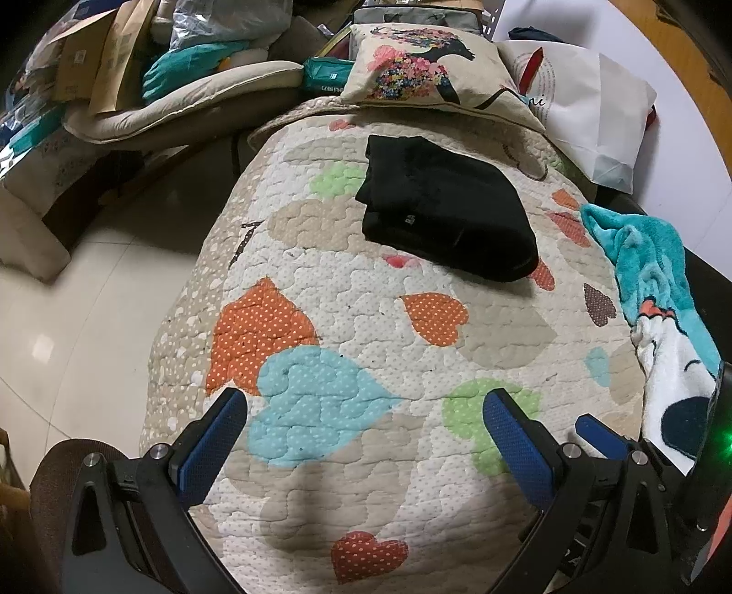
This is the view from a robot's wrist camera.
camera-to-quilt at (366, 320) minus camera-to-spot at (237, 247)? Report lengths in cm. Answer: -3 centimetres
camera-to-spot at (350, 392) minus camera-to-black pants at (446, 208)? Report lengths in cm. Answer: -5 centimetres
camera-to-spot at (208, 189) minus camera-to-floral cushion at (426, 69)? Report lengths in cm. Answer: 46 centimetres
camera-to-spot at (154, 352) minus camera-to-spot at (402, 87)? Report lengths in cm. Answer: -15 centimetres
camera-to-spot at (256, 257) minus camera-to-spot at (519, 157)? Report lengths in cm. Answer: -22 centimetres
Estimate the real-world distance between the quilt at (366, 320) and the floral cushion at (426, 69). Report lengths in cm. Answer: 44 centimetres
